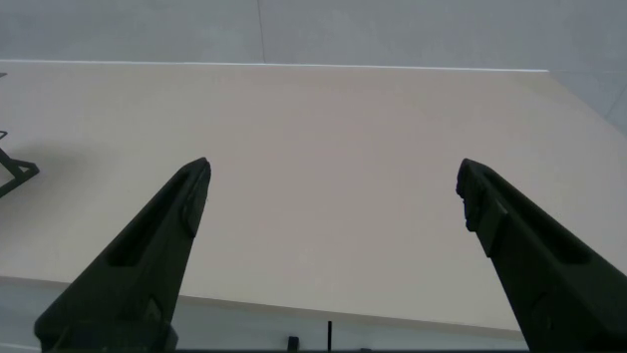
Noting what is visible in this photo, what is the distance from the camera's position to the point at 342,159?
436mm

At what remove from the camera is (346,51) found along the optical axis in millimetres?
718

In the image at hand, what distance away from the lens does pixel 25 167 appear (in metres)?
0.418

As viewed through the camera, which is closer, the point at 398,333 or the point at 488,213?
the point at 488,213

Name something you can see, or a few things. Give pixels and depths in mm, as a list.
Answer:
- counter [344, 127]: 502 mm

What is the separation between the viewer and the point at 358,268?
30.6 cm

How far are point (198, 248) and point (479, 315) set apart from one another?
0.862 ft

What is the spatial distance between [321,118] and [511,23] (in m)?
0.459

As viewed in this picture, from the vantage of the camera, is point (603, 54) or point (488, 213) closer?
point (488, 213)

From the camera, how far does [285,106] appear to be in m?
0.555

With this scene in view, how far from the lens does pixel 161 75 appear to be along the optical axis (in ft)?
2.161

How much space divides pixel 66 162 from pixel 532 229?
1.681 ft

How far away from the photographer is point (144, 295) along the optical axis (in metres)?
0.071

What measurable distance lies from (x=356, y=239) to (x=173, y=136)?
0.306 meters

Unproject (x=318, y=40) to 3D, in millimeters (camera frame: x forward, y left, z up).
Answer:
(710, -11, 297)

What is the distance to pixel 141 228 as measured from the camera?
8.4 centimetres

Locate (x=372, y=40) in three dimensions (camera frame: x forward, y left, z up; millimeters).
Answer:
(699, -126, 292)

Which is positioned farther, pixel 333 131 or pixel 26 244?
pixel 333 131
